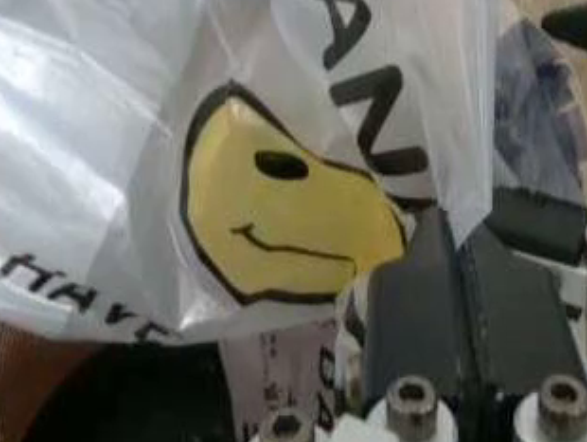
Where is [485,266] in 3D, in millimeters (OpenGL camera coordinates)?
(38, -7, -116)

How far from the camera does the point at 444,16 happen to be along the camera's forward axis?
0.13m

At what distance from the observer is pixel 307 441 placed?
3.47 inches

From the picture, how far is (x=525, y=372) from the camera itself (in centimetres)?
9.2

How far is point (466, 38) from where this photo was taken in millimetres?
125

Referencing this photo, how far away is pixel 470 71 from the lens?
0.410ft

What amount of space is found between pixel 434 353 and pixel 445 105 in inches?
1.85

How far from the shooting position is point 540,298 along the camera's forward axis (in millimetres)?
106

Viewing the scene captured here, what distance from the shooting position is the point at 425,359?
0.10 meters

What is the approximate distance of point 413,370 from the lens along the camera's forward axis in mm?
96

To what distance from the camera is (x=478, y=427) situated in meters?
0.09

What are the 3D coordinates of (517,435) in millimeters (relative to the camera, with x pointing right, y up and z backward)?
(32, -23, -83)

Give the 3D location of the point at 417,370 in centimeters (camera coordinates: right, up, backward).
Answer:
(2.0, -1.8, -9.6)
